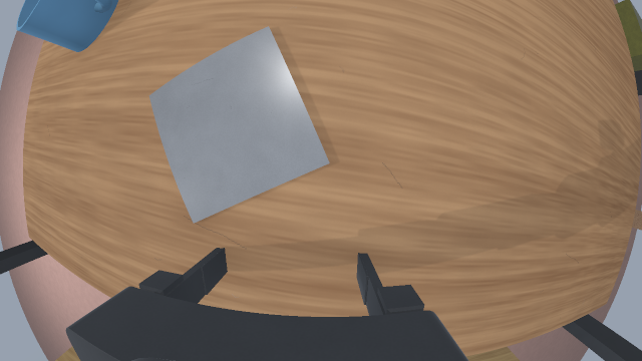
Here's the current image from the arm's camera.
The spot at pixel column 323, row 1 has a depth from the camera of 12.5 centimetres.
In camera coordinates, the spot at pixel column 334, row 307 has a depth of 14.4 centimetres.
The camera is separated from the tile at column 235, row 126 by 13.0 centimetres.
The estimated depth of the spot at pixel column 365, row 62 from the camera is 12.9 centimetres.
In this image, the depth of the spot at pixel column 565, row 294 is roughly 14.8 centimetres.
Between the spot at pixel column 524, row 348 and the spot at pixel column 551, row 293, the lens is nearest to the spot at pixel column 551, row 293.
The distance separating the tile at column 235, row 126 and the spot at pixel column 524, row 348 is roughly 241.6 centimetres.
